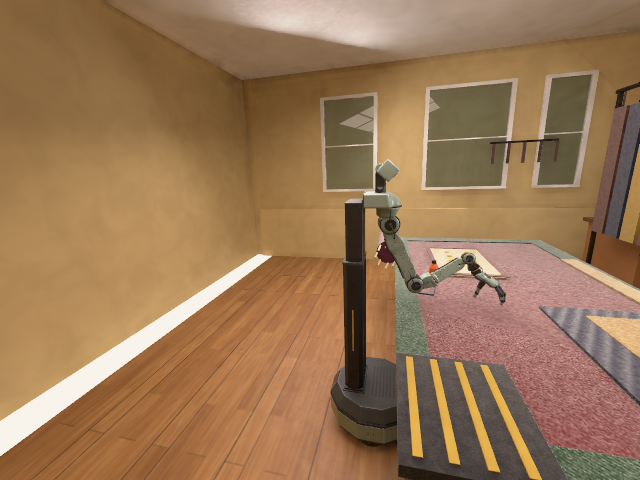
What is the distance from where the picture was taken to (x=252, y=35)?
3.53m

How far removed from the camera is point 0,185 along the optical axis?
6.673ft

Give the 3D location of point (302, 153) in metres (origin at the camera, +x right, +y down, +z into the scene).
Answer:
(-0.321, -1.586, 5.261)

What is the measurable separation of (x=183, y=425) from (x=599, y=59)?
6420 mm

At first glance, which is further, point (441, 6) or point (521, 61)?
point (521, 61)

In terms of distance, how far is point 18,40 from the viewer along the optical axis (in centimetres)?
211.4

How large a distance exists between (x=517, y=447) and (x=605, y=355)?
0.81m

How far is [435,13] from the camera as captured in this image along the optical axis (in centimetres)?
318.3

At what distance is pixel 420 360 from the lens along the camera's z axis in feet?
4.13

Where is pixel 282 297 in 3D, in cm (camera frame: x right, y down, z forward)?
(-51.0, 78.1, 389.9)

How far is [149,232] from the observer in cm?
329.5

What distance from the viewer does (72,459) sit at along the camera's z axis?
1.76 m

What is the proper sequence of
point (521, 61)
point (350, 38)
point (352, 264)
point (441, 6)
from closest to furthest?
point (352, 264) → point (441, 6) → point (350, 38) → point (521, 61)

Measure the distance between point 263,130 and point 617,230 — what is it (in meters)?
5.14

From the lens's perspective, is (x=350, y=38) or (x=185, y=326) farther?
(x=350, y=38)

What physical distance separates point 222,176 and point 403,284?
11.953 feet

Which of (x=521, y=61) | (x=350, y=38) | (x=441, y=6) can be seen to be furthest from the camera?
(x=521, y=61)

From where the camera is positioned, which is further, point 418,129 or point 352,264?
point 418,129

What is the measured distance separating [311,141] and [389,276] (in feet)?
8.99

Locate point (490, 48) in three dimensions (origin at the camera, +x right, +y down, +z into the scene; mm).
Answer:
(2504, -2812, 4213)

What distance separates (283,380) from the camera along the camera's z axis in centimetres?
235.1

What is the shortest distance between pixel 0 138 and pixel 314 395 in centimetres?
292.5

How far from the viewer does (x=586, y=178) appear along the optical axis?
432.5cm
